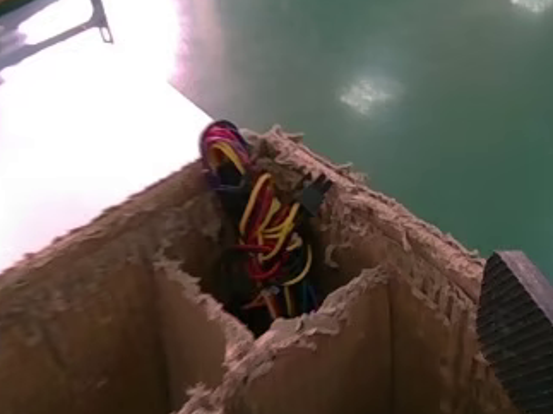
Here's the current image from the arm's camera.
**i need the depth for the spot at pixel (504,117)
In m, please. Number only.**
1.978

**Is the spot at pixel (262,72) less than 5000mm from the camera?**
yep

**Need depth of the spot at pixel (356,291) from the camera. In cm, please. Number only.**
33.6

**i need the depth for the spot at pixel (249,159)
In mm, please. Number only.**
356

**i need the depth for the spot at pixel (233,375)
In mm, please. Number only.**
306

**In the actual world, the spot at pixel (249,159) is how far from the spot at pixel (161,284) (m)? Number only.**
0.074

